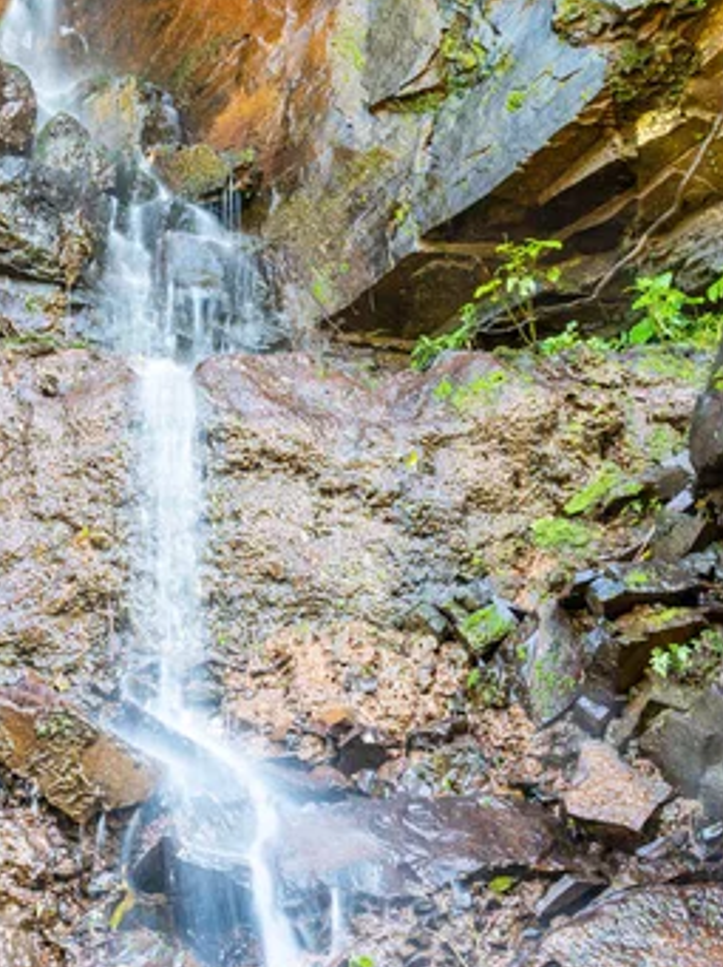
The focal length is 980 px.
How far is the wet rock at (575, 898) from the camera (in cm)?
402.3
